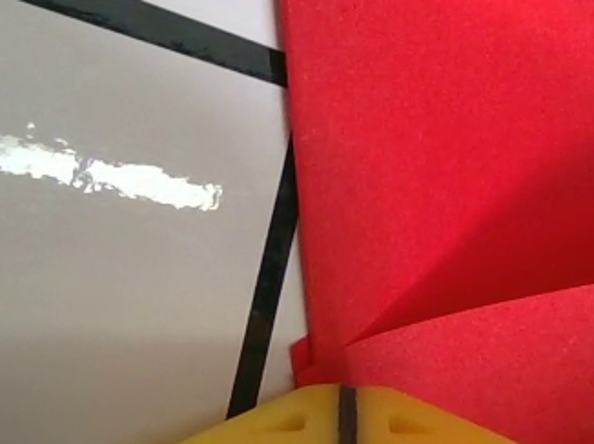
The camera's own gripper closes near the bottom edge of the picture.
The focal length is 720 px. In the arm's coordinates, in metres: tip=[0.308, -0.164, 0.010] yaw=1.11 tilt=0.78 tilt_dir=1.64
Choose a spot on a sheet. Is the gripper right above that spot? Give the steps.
Sheet: pixel (487, 48)
Spot straight below the gripper: (332, 414)
Offset right in the image ≈ 0.026 m
Offset up in the image ≈ 0.050 m
Image right, in the arm's axes = (cos(yaw), sin(yaw)) = (cos(1.11), sin(1.11)) = (0.445, 0.896)
Image up, in the arm's axes = (-sin(yaw), cos(yaw)) = (-0.896, 0.445)
Move = offset right · image right + offset up · image up = 0.026 · (0.445, 0.896) + 0.050 · (-0.896, 0.445) = (-0.033, 0.046) m
Target = tip + move = (0.308, -0.164) + (-0.033, 0.046) = (0.275, -0.118) m
Distance to move = √((-0.033)² + 0.046²) = 0.057 m
Lined up (within 0.02 m)? 0.057 ≥ 0.02, so no
